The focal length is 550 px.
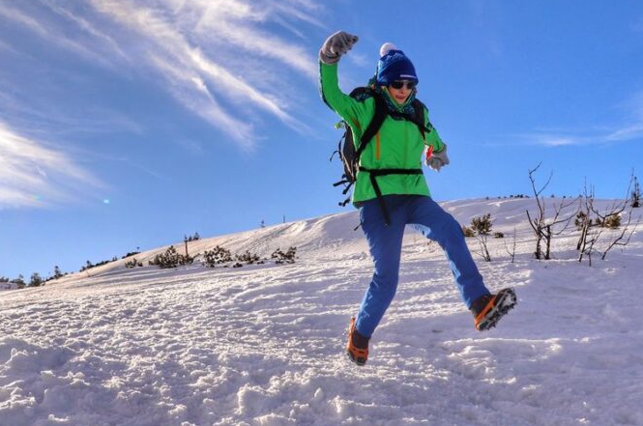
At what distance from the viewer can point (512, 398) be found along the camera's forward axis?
310cm

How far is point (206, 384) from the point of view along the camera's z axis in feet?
10.6

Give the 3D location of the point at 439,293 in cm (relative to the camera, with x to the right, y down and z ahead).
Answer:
(112, 77, 546)

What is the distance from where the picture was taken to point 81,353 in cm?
382

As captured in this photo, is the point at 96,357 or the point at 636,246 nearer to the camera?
the point at 96,357

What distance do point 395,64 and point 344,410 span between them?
2.30m

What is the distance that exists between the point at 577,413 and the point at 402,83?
2214 mm

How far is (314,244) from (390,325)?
950cm

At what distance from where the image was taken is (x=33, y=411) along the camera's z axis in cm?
271

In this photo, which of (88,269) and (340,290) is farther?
(88,269)

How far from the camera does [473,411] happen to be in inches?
114

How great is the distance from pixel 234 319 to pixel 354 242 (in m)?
8.39

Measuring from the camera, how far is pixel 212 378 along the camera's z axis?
10.9 ft

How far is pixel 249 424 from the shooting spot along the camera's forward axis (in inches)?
106

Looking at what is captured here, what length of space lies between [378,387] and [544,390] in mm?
877

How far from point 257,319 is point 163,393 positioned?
2020 millimetres

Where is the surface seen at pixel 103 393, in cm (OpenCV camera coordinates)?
(-125, 104, 306)

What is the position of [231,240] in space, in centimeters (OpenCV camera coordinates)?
(-301, 90, 1804)

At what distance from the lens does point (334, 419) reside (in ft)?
9.03

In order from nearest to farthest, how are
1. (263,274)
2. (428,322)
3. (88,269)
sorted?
(428,322) → (263,274) → (88,269)

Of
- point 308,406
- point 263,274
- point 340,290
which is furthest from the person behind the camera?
point 263,274

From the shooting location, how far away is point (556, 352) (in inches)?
141
